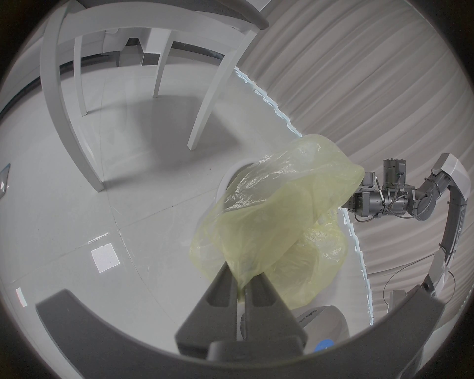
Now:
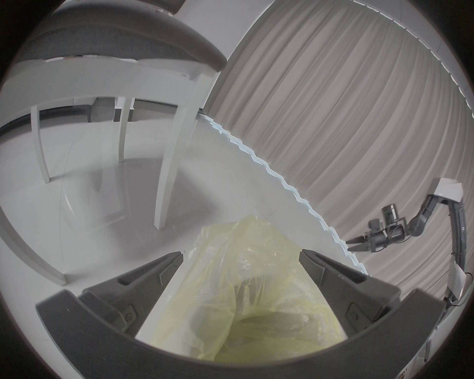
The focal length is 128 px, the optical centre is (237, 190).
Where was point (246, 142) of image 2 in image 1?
[271, 95]
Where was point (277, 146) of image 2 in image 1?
[302, 104]
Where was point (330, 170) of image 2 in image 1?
[349, 138]
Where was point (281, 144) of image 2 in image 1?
[306, 102]
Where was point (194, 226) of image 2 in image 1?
[219, 153]
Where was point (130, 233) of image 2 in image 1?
[167, 150]
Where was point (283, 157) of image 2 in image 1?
[306, 115]
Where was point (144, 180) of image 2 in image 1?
[177, 112]
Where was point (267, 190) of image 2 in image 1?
[284, 141]
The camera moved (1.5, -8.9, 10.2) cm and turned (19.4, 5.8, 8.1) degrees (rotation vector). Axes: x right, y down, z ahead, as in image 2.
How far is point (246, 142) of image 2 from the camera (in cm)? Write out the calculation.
Same point in image 1: (271, 95)
Lens distortion: too large to triangulate
Depth ≈ 143.1 cm
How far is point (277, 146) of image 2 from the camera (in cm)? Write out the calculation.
Same point in image 1: (302, 104)
Lens distortion: too large to triangulate
Depth ≈ 127.3 cm
